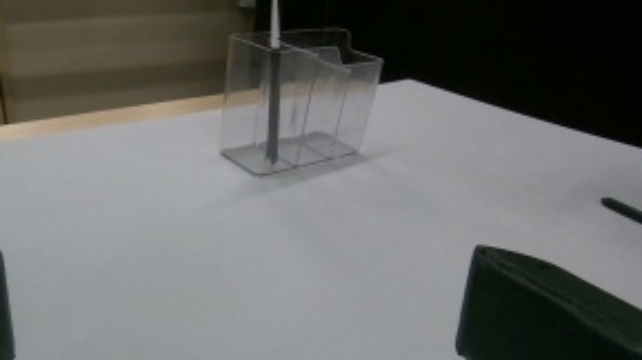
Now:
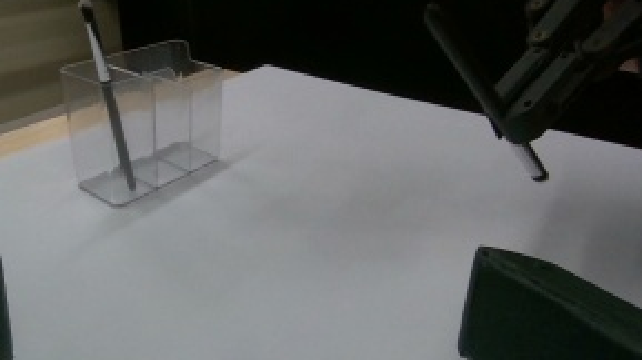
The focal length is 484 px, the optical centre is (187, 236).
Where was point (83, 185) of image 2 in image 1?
[225, 153]
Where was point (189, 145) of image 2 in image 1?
[332, 136]
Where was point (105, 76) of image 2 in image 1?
[277, 43]
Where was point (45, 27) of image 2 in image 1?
[181, 29]
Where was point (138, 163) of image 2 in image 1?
[283, 142]
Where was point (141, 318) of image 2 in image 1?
[276, 272]
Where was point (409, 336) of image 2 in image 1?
hidden
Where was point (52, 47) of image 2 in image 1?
[183, 49]
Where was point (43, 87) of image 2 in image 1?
[168, 85]
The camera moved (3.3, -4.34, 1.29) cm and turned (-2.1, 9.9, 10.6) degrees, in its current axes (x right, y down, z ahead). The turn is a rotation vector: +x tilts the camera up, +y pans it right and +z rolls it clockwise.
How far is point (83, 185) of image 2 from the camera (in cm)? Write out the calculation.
Same point in image 1: (225, 153)
Lens distortion: small
With the camera's turn undone = (225, 153) rotated by (2.1, -9.9, -10.6) degrees = (124, 136)
Parallax in y = 136 − 185 = -49 px
Pixels from centre = 136 − 236 = -100 px
Depth = (focal length × move down − pixels from centre × move ahead) / parallax = (484 × (-4.34) − (-100) × 1.29) / (-49) = (-2100.56 − (-129)) / (-49) = -1971.56 / (-49) = 40.2 cm
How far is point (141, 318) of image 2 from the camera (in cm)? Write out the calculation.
Same point in image 1: (276, 272)
Lens distortion: small
With the camera's turn undone = (276, 272) rotated by (2.1, -9.9, -10.6) degrees = (195, 245)
Parallax in y = 245 − 318 = -73 px
Pixels from centre = 245 − 236 = 9 px
Depth = (focal length × move down − pixels from centre × move ahead) / parallax = (484 × (-4.34) − 9 × 1.29) / (-73) = (-2100.56 − 11.61) / (-73) = -2112.17 / (-73) = 28.9 cm
